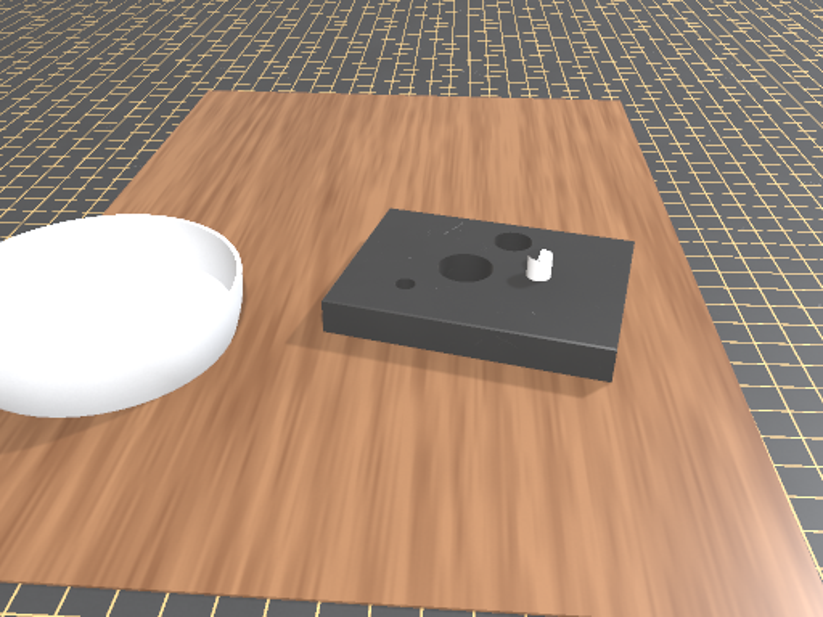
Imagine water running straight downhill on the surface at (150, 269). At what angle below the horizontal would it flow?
approx. 0 degrees
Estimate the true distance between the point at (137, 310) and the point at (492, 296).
approx. 11.6 centimeters
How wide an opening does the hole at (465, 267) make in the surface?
approx. 1.9 centimeters
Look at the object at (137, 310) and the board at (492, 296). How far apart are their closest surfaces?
approx. 2.5 centimeters
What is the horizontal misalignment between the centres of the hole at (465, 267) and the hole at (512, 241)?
approx. 2.6 centimeters
